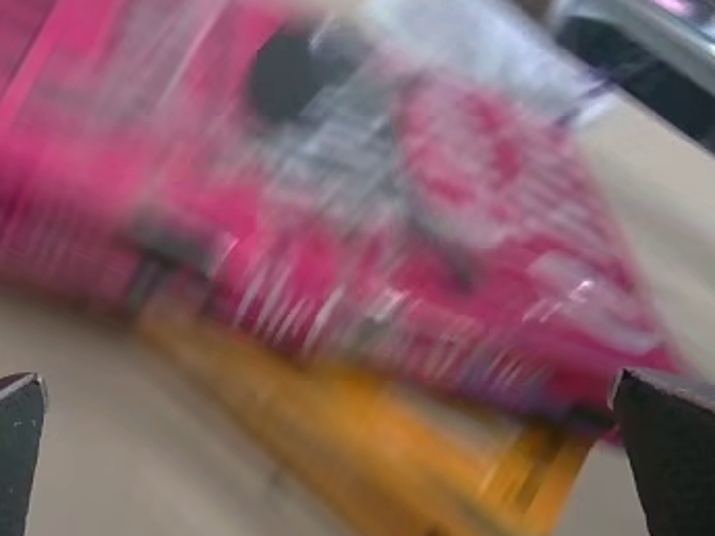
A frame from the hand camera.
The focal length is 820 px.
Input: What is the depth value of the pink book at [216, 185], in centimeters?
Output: About 19.5 cm from the camera.
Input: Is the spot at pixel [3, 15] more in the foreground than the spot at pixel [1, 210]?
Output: Nope.
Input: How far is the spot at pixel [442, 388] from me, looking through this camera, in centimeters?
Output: Approximately 21.4 cm.
